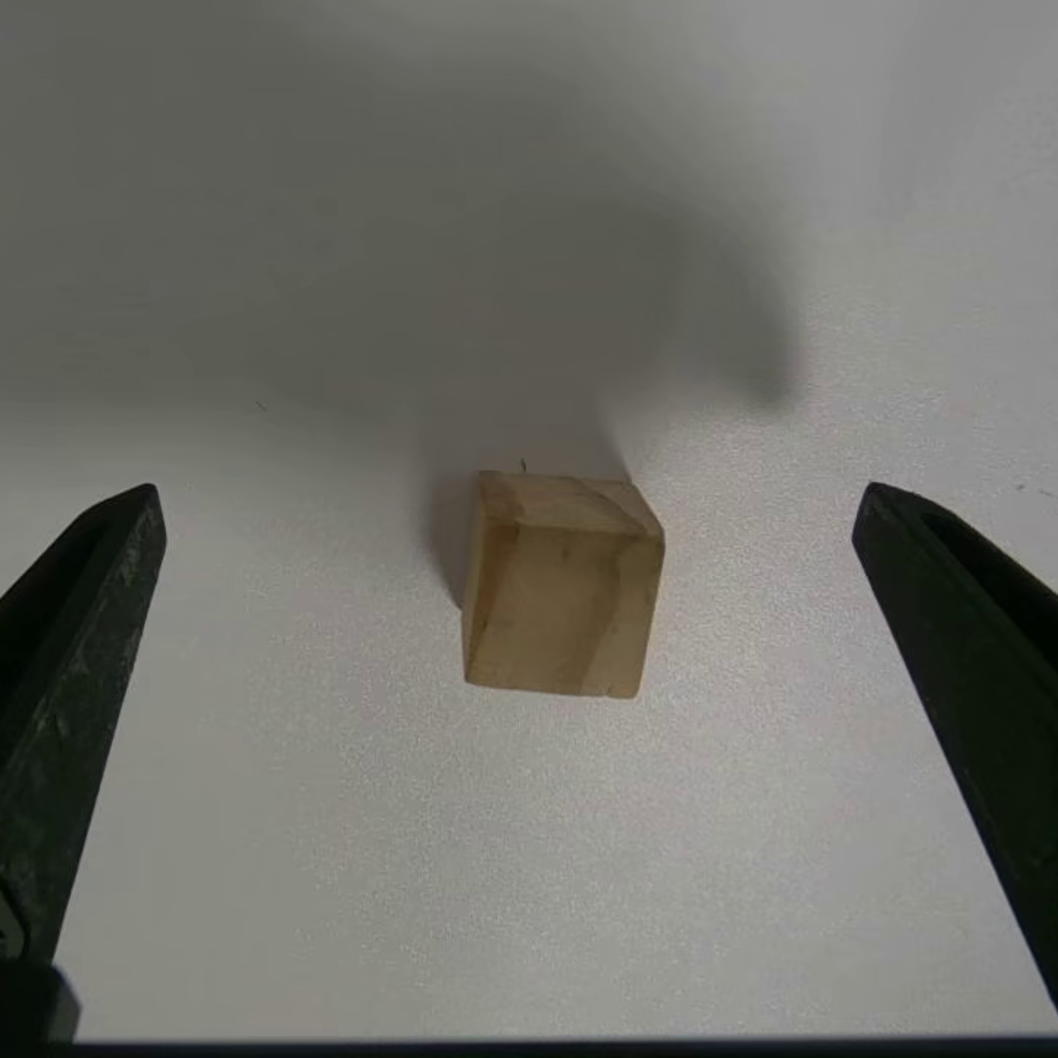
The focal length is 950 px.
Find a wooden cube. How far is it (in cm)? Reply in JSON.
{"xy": [563, 584], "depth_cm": 13.0}
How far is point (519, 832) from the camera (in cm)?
17.3
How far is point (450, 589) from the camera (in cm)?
15.7
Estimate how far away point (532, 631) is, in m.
0.132
